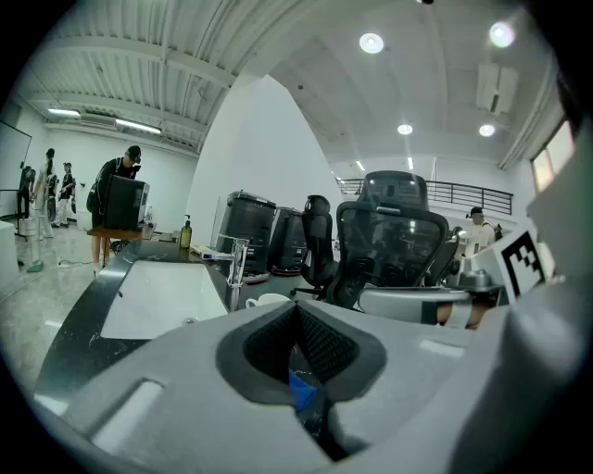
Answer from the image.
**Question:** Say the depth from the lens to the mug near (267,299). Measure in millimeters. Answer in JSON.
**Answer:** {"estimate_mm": 297}

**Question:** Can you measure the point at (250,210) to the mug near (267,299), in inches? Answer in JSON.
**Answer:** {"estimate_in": 53.6}

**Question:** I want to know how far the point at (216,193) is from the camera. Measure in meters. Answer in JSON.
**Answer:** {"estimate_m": 1.114}

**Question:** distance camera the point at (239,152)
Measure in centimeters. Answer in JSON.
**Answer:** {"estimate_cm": 184.0}

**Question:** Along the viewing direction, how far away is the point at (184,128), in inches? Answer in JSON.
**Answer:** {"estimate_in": 89.6}

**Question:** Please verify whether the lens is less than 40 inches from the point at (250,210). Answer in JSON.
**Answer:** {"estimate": false}

